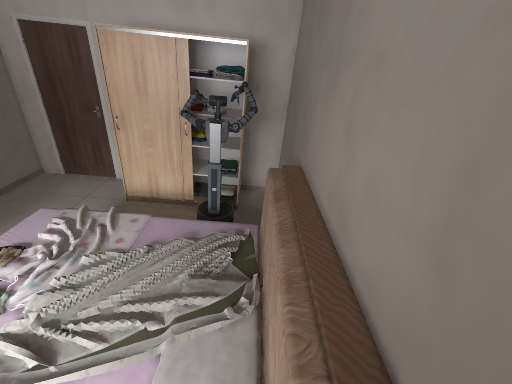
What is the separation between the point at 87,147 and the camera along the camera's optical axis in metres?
3.563

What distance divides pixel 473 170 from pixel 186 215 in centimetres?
295.1

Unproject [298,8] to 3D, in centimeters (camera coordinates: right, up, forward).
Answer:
(48.5, 209.3, 274.6)

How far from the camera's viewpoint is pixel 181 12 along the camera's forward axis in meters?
2.770

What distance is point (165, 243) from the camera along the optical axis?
1816 millimetres

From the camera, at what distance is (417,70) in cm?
68.8

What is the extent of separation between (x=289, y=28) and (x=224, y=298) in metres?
2.975

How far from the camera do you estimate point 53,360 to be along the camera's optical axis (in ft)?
3.754

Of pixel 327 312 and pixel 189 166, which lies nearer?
pixel 327 312

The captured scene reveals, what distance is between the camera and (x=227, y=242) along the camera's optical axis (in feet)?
6.508

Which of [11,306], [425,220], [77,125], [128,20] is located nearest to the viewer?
[425,220]

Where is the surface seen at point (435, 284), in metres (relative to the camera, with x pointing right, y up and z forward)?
(0.418, -0.215, 0.561)

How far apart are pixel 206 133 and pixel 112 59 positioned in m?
1.230

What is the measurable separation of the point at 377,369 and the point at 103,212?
7.580ft

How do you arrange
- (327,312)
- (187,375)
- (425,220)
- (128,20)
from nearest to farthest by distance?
(425,220) → (327,312) → (187,375) → (128,20)

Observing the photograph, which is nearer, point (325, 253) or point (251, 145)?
point (325, 253)

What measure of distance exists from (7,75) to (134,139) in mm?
1932

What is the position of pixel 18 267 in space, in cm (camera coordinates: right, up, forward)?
(-154.1, -49.0, 156.2)

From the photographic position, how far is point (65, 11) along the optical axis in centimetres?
277.2

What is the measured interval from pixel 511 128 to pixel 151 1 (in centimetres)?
348.1

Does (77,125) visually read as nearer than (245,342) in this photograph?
No

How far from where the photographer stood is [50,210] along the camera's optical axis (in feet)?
7.069

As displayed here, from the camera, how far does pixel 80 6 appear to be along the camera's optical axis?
2749 mm
